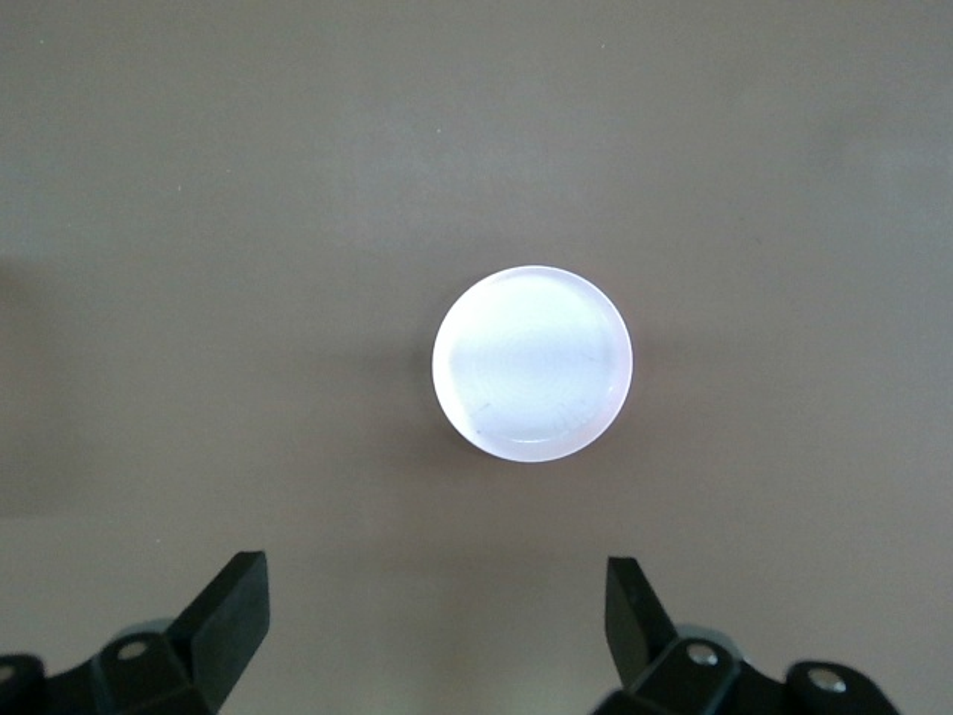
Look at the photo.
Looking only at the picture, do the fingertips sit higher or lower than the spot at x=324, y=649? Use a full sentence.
The fingertips are higher in the picture.
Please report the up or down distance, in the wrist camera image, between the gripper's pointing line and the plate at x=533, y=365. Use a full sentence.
In the end effector frame, the vertical misalignment between the approach axis and the plate is 9 millimeters up.
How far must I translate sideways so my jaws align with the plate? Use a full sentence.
Measured sideways from the fingers, the position of the plate is 65 millimeters right.
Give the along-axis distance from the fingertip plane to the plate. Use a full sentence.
The approach depth from the fingertips to the plate is about 388 millimeters.
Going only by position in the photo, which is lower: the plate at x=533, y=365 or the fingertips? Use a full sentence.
In the photo, the fingertips appear lower than the plate at x=533, y=365.
